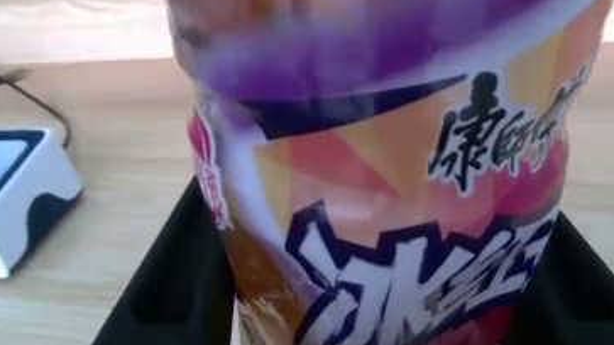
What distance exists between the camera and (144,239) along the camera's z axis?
0.410 meters

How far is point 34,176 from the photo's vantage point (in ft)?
1.341

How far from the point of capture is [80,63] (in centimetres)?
70.7

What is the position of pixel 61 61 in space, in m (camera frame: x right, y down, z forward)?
(-0.319, -0.144, 0.719)

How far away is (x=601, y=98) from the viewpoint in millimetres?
462

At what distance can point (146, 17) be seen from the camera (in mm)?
653

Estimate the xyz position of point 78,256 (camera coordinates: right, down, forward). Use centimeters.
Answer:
(-16.8, 6.2, 40.6)

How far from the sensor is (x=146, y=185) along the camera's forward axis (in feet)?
1.531

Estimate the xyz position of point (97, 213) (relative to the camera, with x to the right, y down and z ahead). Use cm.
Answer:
(-16.9, 3.4, 44.5)

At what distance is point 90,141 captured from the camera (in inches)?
21.42

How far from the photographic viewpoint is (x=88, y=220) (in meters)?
0.440

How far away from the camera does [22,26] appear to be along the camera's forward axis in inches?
28.04
